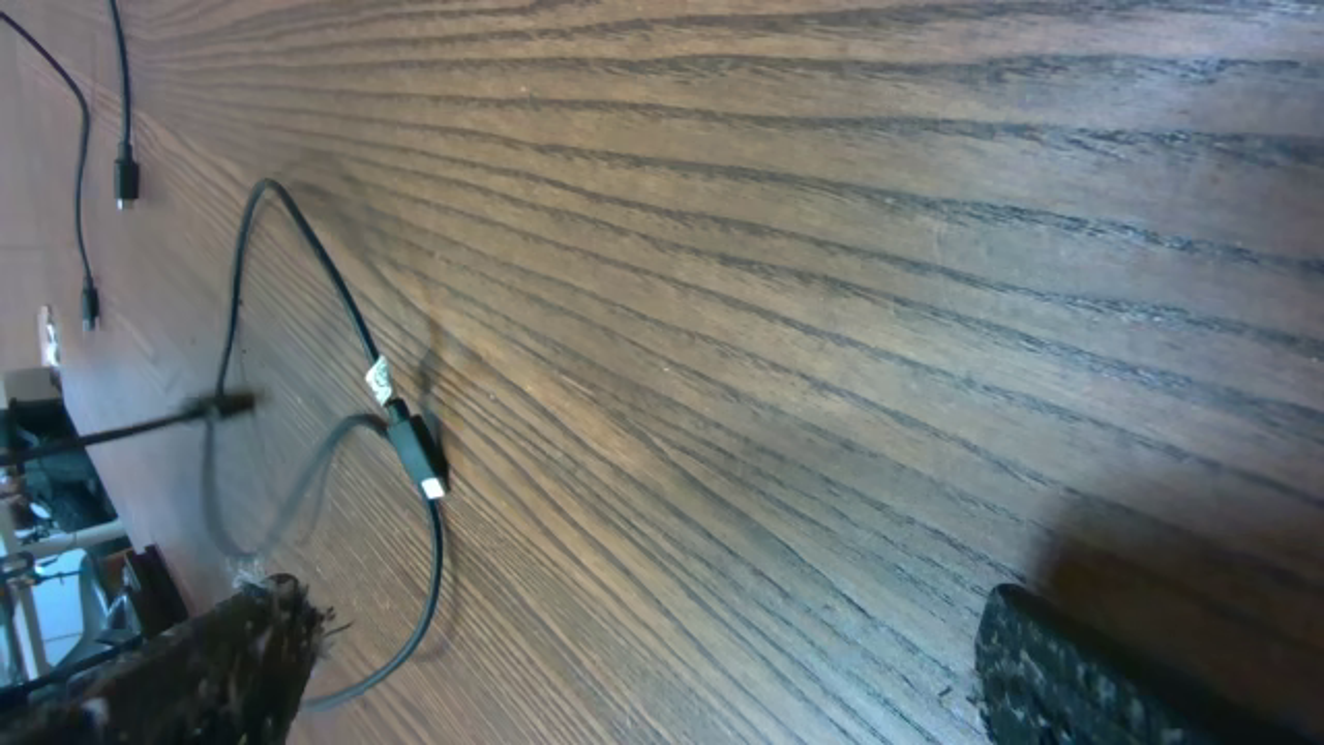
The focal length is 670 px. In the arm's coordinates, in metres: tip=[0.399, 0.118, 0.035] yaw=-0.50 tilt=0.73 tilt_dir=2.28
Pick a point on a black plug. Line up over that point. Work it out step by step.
Black plug: pixel (420, 454)
Where the gripper would land: (805, 520)
Offset right in the image ≈ -0.131 m
Offset up in the image ≈ -0.013 m (measured parallel to the ground, though from here the point appears above the landing spot)
Image right, in the arm's axes = (cos(yaw), sin(yaw)) = (cos(-0.50), sin(-0.50)) = (0.878, -0.479)
Image up, in the arm's axes = (-sin(yaw), cos(yaw)) = (0.479, 0.878)
Move = offset right × image right + offset up × image up = -0.131 × (0.878, -0.479) + (-0.013) × (0.479, 0.878) = (-0.121, 0.051) m
Target = tip + move = (0.399, 0.118) + (-0.121, 0.051) = (0.278, 0.169) m
Length of the move = √((-0.121)² + 0.051²) = 0.131 m
Lined up before moving (within 0.02 m)? 0.131 ≥ 0.02, so no
